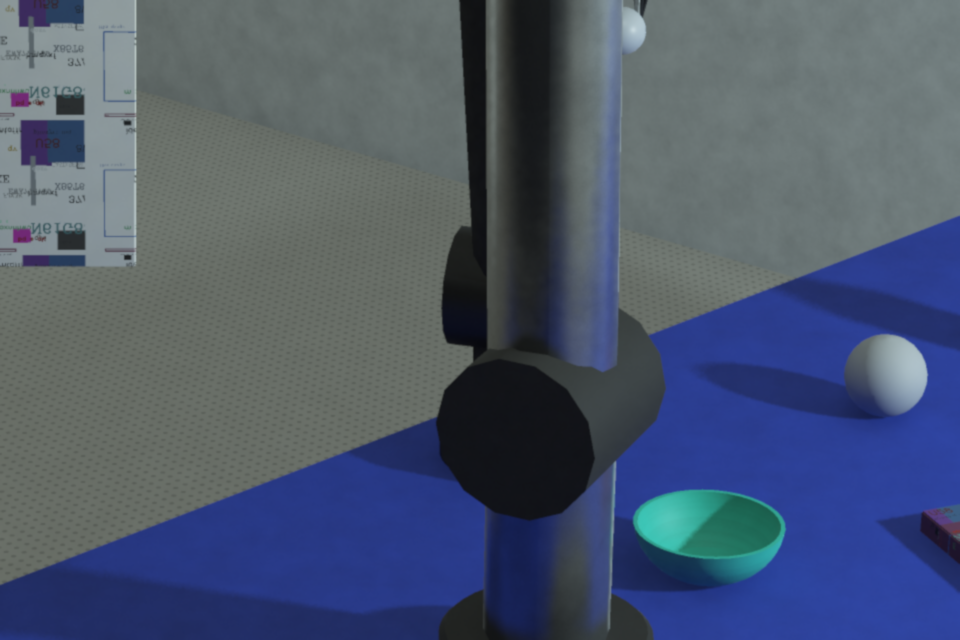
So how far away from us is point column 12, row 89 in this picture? 196 cm
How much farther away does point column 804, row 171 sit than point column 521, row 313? 303 cm
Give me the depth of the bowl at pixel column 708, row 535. 209 cm
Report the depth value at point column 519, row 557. 185 cm
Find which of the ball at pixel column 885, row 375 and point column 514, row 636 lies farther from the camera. The ball at pixel column 885, row 375
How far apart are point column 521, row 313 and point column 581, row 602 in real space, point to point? 20 cm
